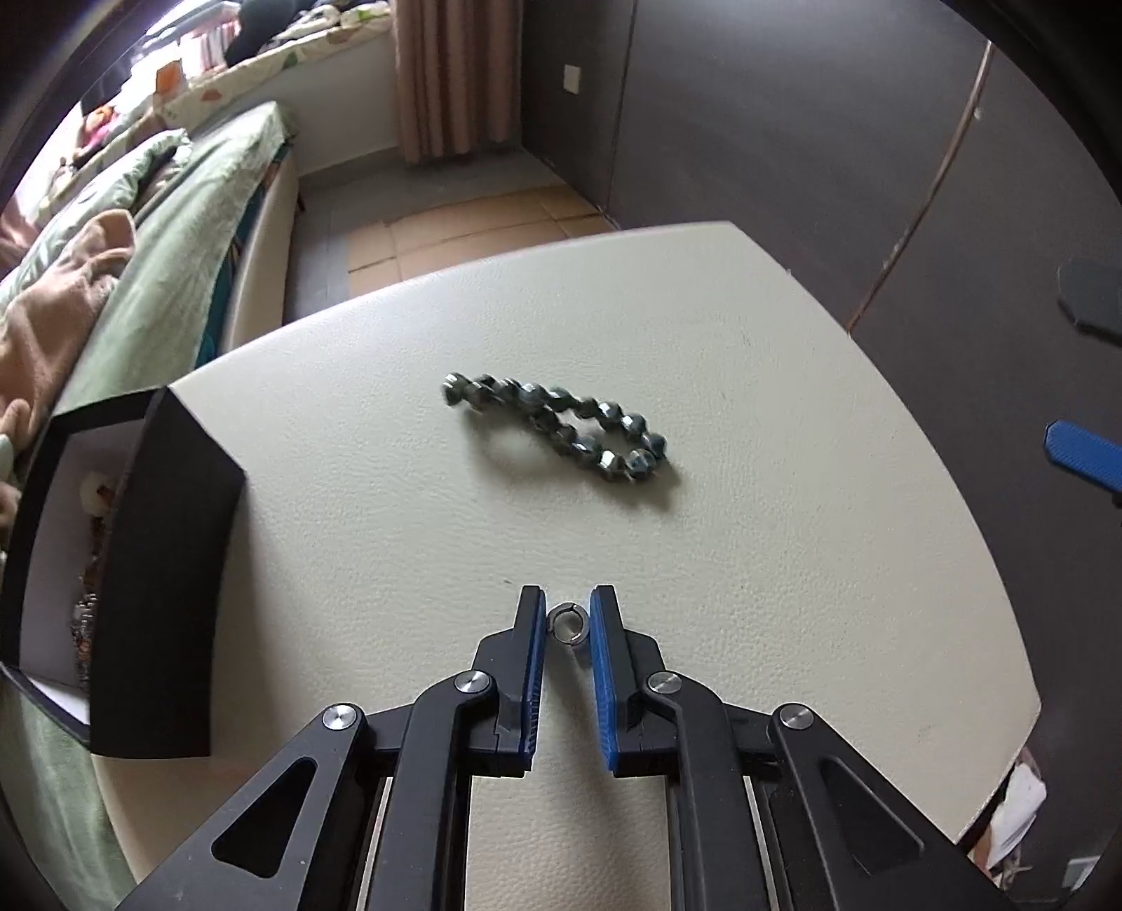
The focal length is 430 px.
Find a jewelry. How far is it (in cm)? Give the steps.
Pixel: (539, 403)
Edge pixels: (476, 377), (657, 462)
Size in pixels = sqrt((657 - 476)**2 + (462 - 377)**2) = 200 px
Actual size ~ 7.1 cm
Distance = focal length * actual size / size in pixels = 430 * 7.1 / 200 = 15.3 cm
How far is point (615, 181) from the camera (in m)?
0.87
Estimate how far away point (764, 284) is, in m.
0.20
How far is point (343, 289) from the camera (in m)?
0.84
